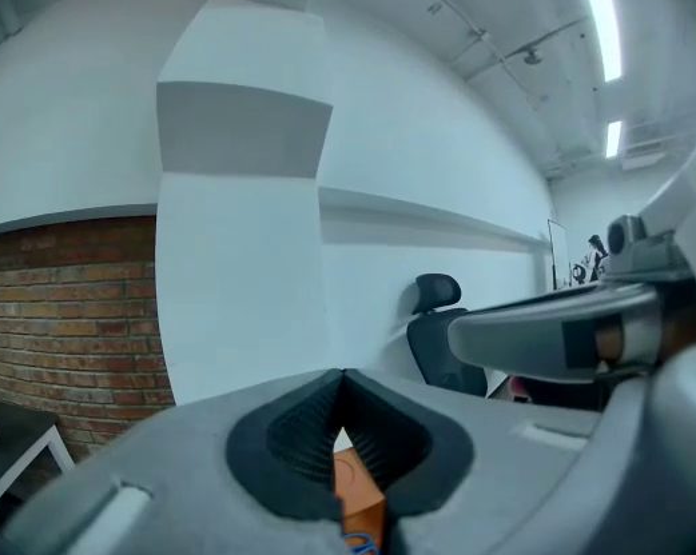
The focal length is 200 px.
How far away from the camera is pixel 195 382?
376mm

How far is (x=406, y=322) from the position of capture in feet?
3.044

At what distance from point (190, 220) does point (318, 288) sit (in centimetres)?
36.0

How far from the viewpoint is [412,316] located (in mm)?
946

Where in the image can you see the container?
[358, 496]

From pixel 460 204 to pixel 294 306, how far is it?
962mm

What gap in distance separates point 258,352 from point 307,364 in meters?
0.135

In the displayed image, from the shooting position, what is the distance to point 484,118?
1.374m

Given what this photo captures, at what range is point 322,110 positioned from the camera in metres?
0.392

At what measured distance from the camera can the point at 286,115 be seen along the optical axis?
1.225ft

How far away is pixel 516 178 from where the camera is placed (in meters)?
1.604

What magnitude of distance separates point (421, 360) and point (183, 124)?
104.2 centimetres

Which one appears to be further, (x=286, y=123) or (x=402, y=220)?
(x=402, y=220)

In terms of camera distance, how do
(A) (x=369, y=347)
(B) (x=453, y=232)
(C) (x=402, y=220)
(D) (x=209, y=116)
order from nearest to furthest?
1. (D) (x=209, y=116)
2. (A) (x=369, y=347)
3. (C) (x=402, y=220)
4. (B) (x=453, y=232)

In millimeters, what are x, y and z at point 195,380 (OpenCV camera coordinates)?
(-358, 248, 376)

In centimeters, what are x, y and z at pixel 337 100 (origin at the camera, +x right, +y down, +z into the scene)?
(-3.8, -66.5, 60.4)

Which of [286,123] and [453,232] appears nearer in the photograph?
[286,123]

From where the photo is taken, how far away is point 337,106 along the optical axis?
0.602 meters
